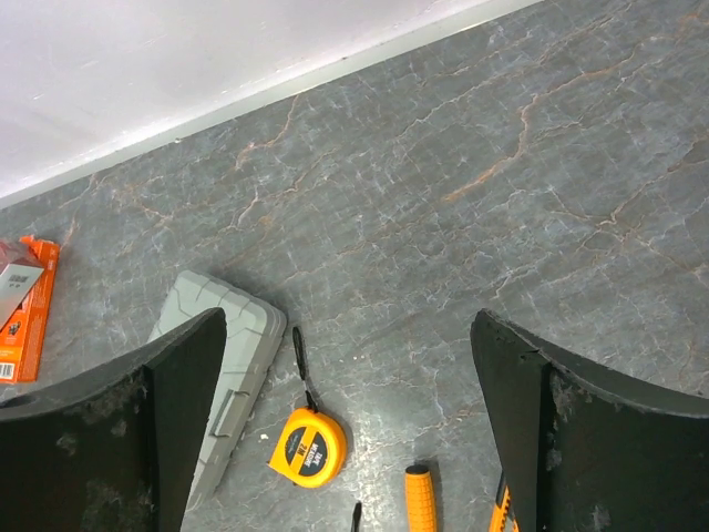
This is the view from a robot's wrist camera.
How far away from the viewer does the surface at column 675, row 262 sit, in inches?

12.6in.

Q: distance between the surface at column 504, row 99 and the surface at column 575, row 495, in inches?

14.9in.

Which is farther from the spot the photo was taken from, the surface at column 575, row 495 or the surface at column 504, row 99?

The surface at column 504, row 99.

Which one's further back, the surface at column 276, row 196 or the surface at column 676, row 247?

The surface at column 276, row 196.

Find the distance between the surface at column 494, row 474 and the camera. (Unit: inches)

13.2in.

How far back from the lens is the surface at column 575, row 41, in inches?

14.9in.

